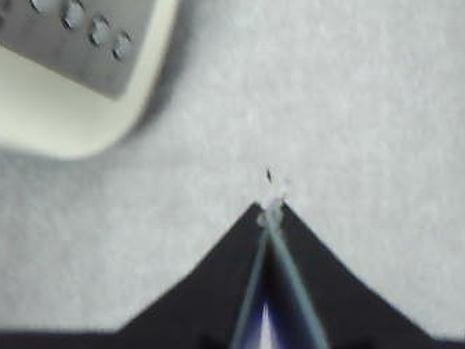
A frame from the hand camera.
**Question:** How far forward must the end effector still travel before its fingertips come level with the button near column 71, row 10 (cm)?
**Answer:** 14.9cm

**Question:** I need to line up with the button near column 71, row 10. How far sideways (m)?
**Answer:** left: 0.090m

